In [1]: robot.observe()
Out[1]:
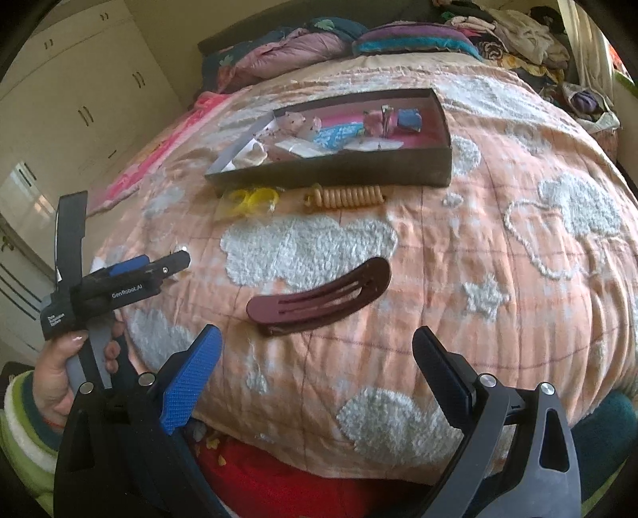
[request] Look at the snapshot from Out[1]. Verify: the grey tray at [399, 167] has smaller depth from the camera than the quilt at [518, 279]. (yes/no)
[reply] no
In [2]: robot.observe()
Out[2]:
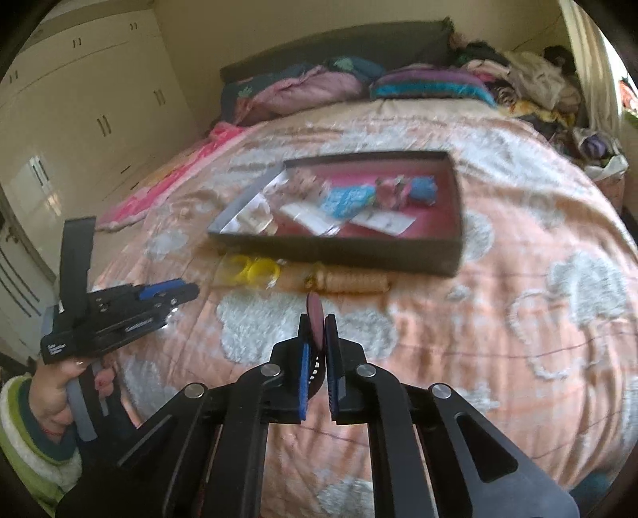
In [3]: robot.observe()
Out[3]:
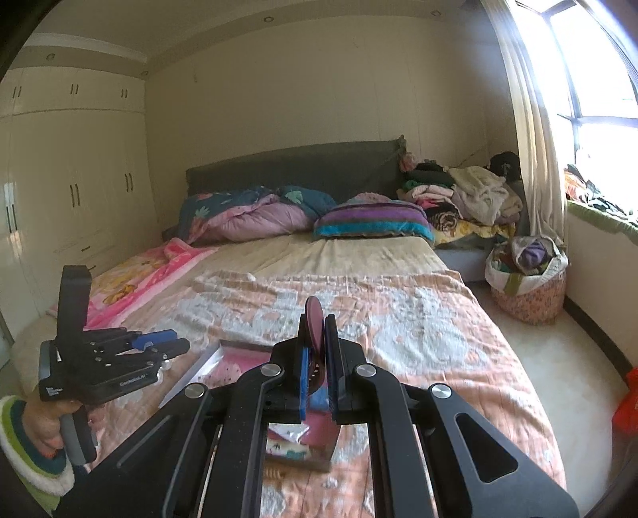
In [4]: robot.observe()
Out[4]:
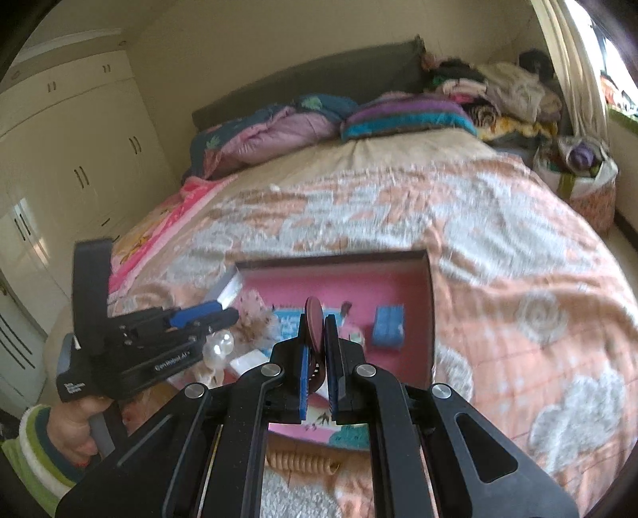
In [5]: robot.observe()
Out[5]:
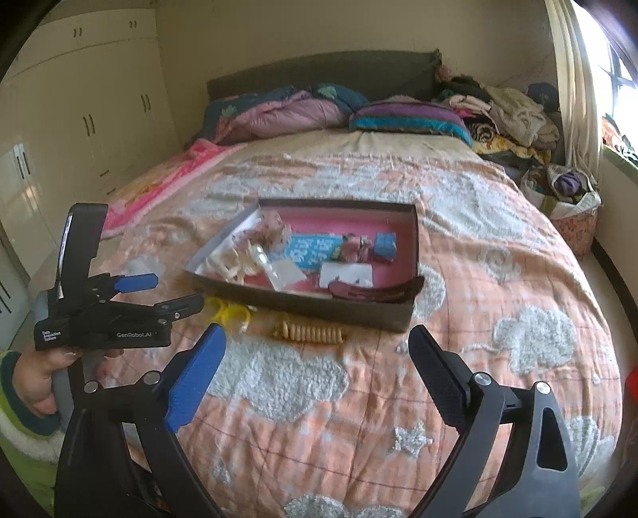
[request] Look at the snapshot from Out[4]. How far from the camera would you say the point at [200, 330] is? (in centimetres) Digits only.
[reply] 17
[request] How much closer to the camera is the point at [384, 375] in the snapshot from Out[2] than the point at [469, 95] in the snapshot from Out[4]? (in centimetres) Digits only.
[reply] 90
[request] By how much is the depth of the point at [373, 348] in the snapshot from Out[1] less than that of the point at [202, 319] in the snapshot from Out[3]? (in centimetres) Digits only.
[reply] 49
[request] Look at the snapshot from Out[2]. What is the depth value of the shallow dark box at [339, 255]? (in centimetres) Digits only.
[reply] 23
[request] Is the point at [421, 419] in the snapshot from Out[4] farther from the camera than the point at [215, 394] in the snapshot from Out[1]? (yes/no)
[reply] no
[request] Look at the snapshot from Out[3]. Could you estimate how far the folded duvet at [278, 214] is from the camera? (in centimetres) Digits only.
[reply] 143
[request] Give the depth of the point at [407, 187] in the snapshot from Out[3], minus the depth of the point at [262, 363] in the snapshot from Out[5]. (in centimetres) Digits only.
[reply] 144
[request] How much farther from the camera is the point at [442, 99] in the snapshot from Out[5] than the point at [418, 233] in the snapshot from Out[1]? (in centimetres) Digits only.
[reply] 109
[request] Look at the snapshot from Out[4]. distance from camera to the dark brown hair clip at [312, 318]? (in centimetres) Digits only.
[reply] 11
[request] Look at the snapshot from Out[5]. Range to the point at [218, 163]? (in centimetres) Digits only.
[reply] 101
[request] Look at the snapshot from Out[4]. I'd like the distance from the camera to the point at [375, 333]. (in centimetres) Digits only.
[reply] 22
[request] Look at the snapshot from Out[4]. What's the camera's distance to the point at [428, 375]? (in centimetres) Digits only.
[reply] 17
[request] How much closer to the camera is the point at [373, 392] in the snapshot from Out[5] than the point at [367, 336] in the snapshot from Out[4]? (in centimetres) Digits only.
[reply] 5
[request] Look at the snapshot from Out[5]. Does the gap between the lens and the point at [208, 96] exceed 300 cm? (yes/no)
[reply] no
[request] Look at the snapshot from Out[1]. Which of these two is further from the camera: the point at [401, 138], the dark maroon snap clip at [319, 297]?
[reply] point at [401, 138]
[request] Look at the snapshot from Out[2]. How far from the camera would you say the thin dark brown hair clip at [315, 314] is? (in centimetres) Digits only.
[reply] 11
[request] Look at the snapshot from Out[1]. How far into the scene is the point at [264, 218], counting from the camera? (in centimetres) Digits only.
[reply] 26
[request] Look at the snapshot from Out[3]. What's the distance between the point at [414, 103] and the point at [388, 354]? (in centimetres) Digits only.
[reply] 225
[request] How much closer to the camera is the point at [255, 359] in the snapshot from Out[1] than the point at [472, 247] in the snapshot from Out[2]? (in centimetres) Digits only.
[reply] 4
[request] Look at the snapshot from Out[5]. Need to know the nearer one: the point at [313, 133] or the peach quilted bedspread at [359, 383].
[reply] peach quilted bedspread at [359, 383]
